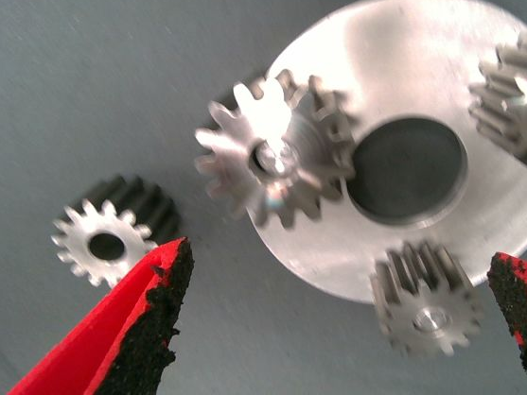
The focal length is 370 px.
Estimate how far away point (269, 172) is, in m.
0.124
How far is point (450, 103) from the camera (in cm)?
14.3
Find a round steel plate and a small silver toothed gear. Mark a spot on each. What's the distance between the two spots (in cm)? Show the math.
Round steel plate: pixel (401, 54), depth ≈ 13.6 cm
Small silver toothed gear: pixel (429, 310), depth ≈ 14.9 cm
Gap in the image plane ≈ 10.1 cm
Depth gap = 14.9 - 13.6 = 1.3 cm
Straight-line distance = √(gap in the image plane² + depth gap²) = √(10.1² + 1.3²) = 10.2 cm
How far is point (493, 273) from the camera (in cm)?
9.4
